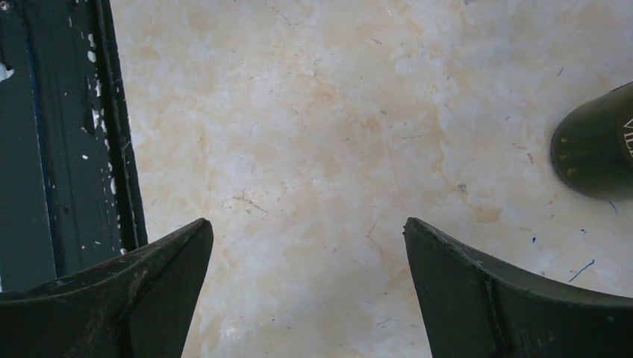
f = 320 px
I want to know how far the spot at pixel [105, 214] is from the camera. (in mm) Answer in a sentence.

From where the picture was taken, the spot at pixel [105, 214] is about 282 mm away.

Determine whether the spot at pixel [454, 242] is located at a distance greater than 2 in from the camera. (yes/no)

Yes.

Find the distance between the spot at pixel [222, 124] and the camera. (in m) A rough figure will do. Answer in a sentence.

The camera is separated from the spot at pixel [222, 124] by 0.28 m.

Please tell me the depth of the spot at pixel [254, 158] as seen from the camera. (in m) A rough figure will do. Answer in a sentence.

Along the camera's viewing axis, the spot at pixel [254, 158] is 0.27 m out.

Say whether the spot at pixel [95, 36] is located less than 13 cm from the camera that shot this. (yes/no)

No.

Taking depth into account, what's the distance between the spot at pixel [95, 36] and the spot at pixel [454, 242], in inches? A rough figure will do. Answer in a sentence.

distance from the spot at pixel [95, 36] to the spot at pixel [454, 242] is roughly 14 in

